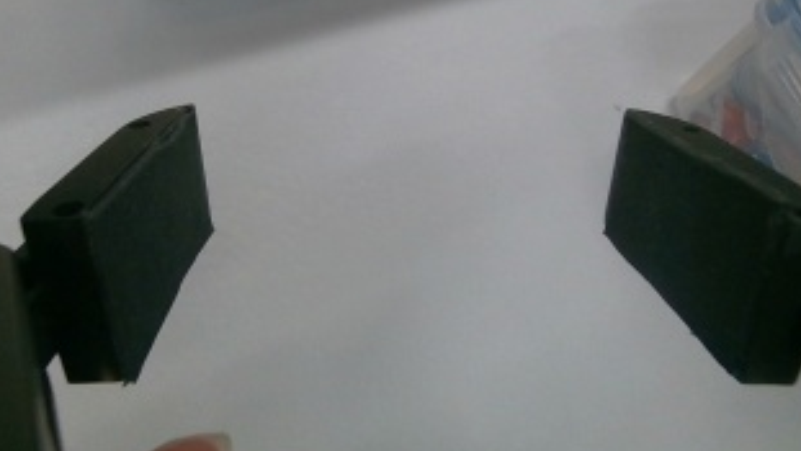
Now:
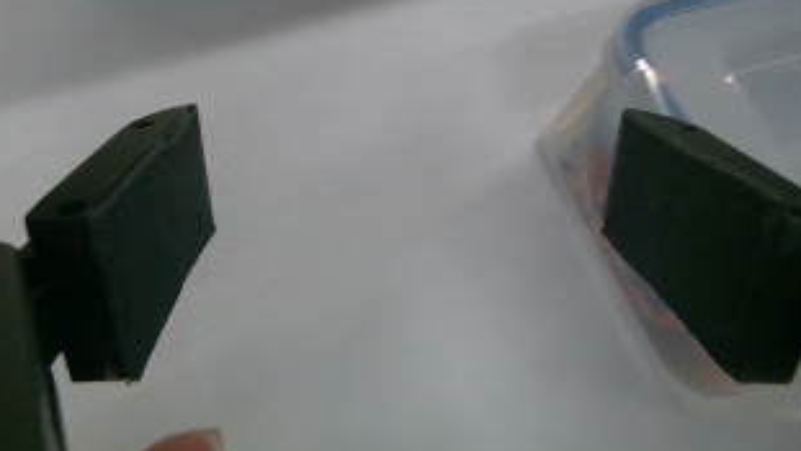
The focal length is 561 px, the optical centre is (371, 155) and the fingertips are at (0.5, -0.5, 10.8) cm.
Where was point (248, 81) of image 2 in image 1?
[286, 81]
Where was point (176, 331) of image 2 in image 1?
[194, 332]
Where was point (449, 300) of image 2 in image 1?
[472, 301]
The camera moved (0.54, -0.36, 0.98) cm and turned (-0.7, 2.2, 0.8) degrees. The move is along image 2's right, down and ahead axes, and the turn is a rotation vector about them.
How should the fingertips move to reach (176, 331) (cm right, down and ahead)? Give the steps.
In image 1: (194, 332)
Lens distortion: small
Corrected for the turn = (194, 332) rotated by (0.7, -2.2, -0.8) degrees = (173, 329)
Shift in x = 173 - 176 = -3 px, too small to triangulate
Depth by eye: about 16.5 cm
Right of the camera = (x - centre x) * depth / focal length = (176 - 371) * 16.5 / 561 = -5.7 cm
Down from the camera = (y - centre y) * depth / focal length = (331 - 155) * 16.5 / 561 = 5.2 cm
Offset = (right, down, depth) - fingertips = (-5.7, 5.2, 16.5) - (0.5, -0.5, 10.8) = (-6.2, 5.7, 5.7) cm
If I closed now, would that point be between the fingertips? no
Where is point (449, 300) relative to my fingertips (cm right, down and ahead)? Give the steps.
In image 1: (472, 301)
Lens distortion: small
Corrected for the turn = (472, 301) rotated by (0.7, -2.2, -0.8) degrees = (452, 292)
Shift in y = 292 - 300 = -8 px, too small to triangulate
Depth by eye: about 18.4 cm
Right of the camera = (x - centre x) * depth / focal length = (449 - 371) * 18.4 / 561 = 2.6 cm
Down from the camera = (y - centre y) * depth / focal length = (300 - 155) * 18.4 / 561 = 4.8 cm
Offset = (right, down, depth) - fingertips = (2.6, 4.8, 18.4) - (0.5, -0.5, 10.8) = (2.1, 5.3, 7.6) cm
If I closed now, would that point be between the fingertips? no
